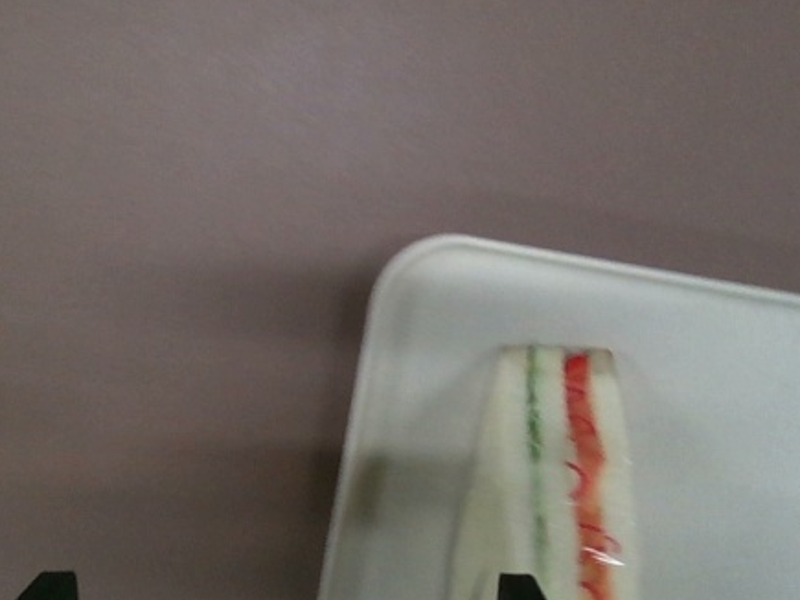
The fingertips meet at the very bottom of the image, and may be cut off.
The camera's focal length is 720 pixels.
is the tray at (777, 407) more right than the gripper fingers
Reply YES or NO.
YES
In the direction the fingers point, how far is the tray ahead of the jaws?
152 mm
